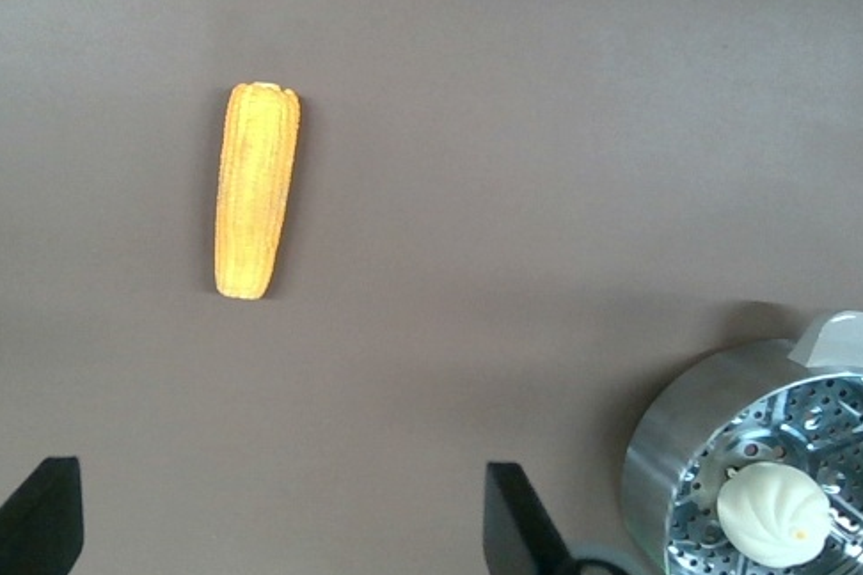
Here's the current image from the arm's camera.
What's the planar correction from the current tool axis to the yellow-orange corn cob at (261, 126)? left 3.6 cm, up 9.3 cm
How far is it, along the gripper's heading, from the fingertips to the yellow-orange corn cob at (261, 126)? 31.7 cm
